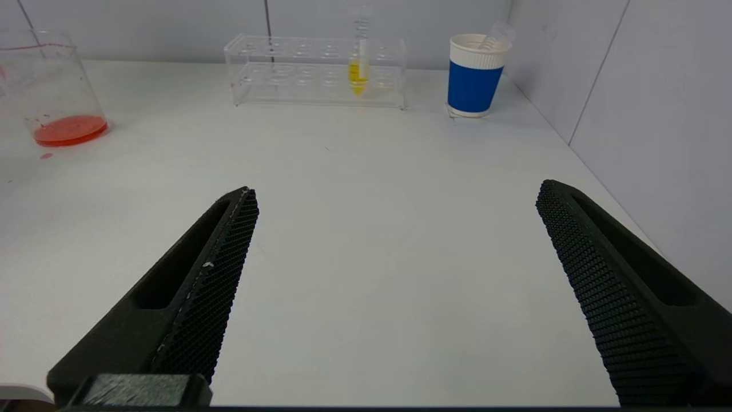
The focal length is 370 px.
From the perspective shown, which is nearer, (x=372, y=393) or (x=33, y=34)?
(x=372, y=393)

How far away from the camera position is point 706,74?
0.274 m

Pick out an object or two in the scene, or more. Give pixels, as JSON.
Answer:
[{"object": "beaker", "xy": [56, 91]}]

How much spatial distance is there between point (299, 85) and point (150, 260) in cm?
33.2

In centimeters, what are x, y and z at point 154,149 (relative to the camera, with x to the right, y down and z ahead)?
(-24.0, -6.9, 41.4)

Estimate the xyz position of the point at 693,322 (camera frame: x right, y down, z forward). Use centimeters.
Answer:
(6.3, 2.2, 7.2)

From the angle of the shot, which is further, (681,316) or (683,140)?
(683,140)

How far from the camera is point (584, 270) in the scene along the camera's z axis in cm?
9.8

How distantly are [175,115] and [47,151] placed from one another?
140 mm

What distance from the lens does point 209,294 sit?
0.088m

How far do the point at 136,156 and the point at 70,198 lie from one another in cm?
8.1

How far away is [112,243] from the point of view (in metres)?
0.298

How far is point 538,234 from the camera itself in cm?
32.4

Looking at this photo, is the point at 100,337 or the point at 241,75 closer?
the point at 100,337

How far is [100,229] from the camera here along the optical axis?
12.24 inches

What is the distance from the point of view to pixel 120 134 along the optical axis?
440 mm

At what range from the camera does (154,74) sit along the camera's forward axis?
23.60 inches

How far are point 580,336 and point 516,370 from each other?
57 millimetres
